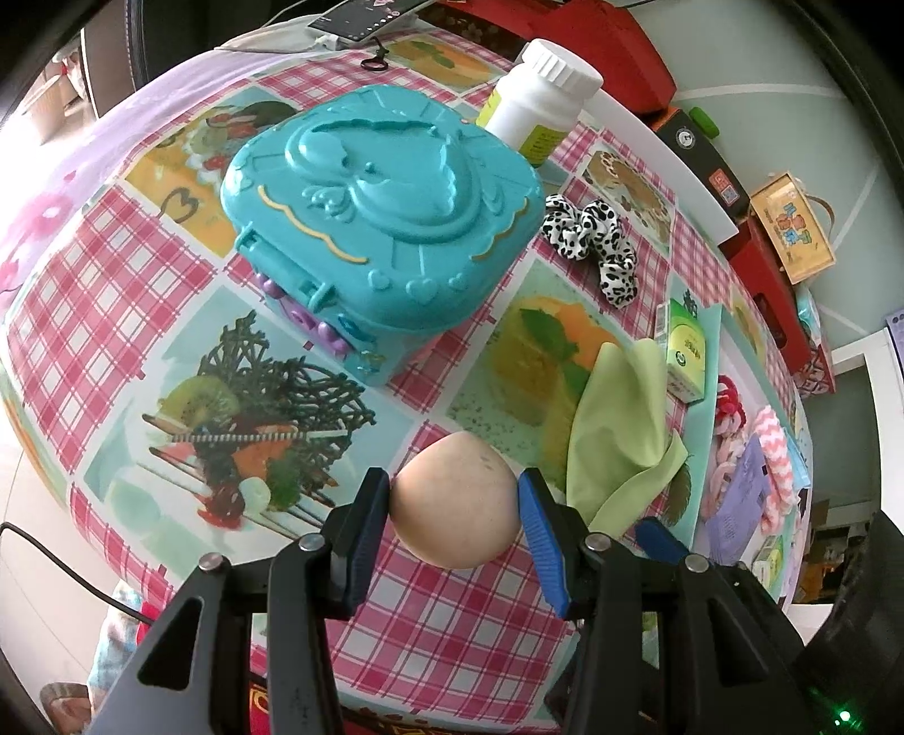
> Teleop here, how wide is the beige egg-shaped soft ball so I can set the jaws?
Approx. 4.5 centimeters.
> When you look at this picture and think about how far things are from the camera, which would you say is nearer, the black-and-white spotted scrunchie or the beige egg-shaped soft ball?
The beige egg-shaped soft ball.
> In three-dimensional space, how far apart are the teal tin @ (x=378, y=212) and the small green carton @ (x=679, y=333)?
Approx. 22.1 centimeters.
